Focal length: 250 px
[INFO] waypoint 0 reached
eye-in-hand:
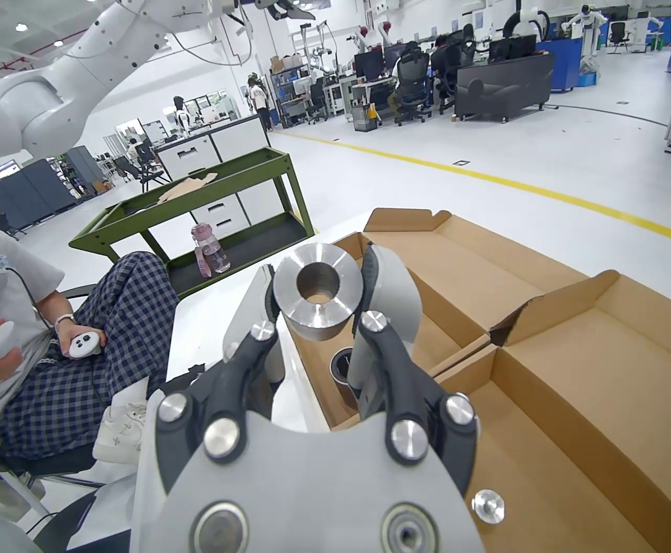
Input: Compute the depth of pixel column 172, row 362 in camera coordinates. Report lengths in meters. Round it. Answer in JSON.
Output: {"result_m": 0.5}
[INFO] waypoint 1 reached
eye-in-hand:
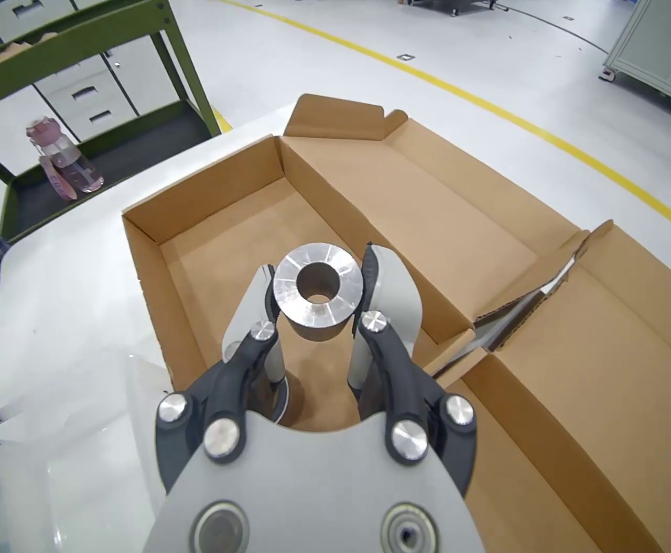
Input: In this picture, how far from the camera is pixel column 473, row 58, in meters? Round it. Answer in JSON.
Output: {"result_m": 1.9}
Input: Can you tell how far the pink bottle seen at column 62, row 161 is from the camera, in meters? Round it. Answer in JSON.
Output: {"result_m": 0.6}
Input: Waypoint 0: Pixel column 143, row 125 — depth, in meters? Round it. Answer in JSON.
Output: {"result_m": 5.3}
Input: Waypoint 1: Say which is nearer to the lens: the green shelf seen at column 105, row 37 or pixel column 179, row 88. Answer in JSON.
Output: {"result": "green shelf seen at column 105, row 37"}
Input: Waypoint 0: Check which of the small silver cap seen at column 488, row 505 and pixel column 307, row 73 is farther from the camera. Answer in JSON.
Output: {"result": "pixel column 307, row 73"}
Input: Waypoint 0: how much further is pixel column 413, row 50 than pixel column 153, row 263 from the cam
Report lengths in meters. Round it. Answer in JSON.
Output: {"result_m": 3.1}
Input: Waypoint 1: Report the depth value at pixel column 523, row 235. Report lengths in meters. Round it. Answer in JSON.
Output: {"result_m": 0.3}
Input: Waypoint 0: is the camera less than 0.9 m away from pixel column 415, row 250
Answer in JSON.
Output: {"result": true}
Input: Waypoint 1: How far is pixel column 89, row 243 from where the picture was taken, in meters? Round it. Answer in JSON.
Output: {"result_m": 0.4}
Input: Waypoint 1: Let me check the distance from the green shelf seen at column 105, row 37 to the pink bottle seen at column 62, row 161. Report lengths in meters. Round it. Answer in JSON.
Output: {"result_m": 0.4}
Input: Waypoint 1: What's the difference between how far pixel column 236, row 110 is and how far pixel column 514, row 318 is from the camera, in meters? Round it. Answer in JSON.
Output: {"result_m": 1.5}
